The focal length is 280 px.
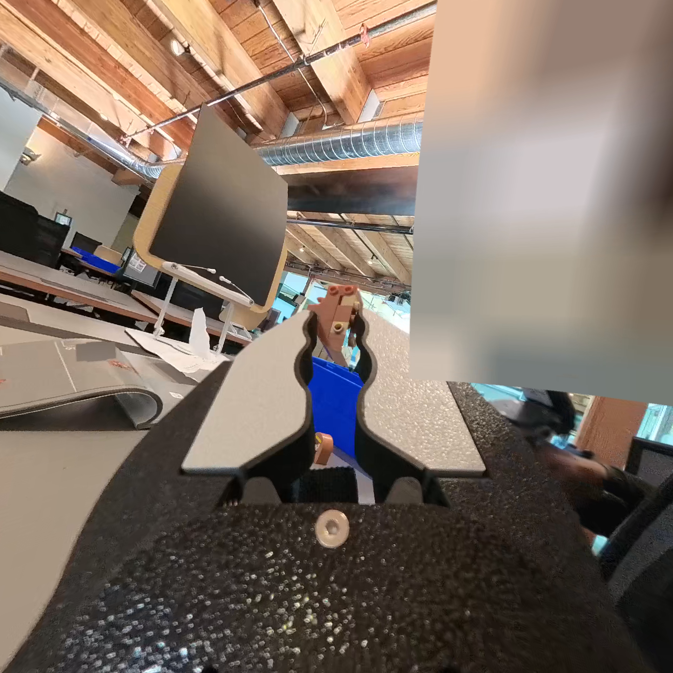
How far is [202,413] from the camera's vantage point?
7.5 cm

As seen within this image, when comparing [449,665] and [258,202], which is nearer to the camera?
[449,665]

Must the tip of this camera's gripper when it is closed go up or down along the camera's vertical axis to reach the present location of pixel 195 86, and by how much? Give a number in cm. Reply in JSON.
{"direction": "up", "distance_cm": 329.2}

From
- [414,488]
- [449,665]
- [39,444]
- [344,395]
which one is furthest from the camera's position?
[344,395]

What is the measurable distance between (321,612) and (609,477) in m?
0.28

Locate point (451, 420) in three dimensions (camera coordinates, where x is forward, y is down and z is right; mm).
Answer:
(74, 22, 30)

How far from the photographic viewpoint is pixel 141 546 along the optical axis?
0.163 feet

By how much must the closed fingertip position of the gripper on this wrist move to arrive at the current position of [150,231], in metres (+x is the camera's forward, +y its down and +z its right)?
(0.420, -0.199, -0.369)

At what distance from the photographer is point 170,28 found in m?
3.12

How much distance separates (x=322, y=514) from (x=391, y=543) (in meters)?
0.01

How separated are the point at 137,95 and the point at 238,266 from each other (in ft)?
18.78

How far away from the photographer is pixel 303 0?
6.751ft

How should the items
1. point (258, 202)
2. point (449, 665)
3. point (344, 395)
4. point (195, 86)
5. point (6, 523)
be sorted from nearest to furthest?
point (449, 665), point (6, 523), point (344, 395), point (258, 202), point (195, 86)

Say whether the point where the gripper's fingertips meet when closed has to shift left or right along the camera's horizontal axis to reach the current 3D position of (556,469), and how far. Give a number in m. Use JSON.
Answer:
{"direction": "right", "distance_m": 0.223}

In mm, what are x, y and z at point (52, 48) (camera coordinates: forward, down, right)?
(4250, -4329, -4281)

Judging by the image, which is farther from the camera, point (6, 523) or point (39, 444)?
point (39, 444)

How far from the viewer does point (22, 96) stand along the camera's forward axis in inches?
172.34

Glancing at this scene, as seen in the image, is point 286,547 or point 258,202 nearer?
point 286,547

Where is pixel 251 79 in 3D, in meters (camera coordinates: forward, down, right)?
(3.061, -2.784, -0.925)

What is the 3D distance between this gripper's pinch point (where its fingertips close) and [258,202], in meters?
0.75

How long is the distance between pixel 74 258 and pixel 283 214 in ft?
11.99

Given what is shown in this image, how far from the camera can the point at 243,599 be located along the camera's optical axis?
0.04 meters

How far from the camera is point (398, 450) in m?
0.07

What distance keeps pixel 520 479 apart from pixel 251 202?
2.718 ft

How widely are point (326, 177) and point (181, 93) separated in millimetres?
2321

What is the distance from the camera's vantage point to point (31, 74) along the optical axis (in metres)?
4.64

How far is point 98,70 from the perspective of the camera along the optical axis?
3.94 m
